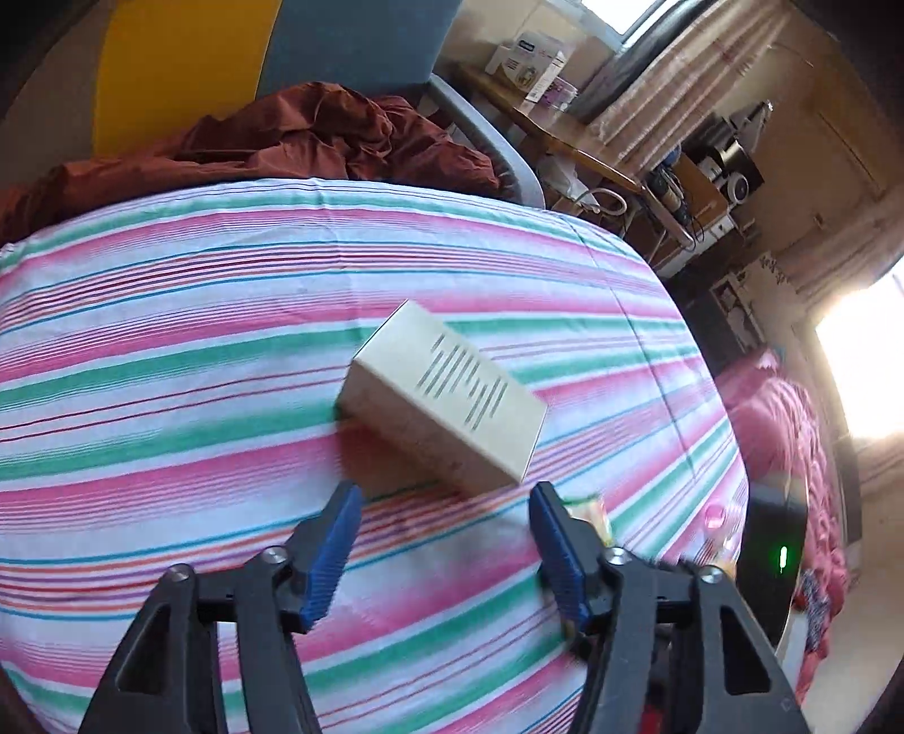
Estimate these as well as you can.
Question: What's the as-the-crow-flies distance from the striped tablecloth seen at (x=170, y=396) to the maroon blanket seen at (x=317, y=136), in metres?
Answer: 0.366 m.

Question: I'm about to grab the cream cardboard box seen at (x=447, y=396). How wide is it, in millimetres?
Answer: 66 mm.

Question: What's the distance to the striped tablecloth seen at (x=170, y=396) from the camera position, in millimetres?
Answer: 141 mm.

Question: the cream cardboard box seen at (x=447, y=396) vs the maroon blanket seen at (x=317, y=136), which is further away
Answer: The maroon blanket.

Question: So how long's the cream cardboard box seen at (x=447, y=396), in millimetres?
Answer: 95 mm.

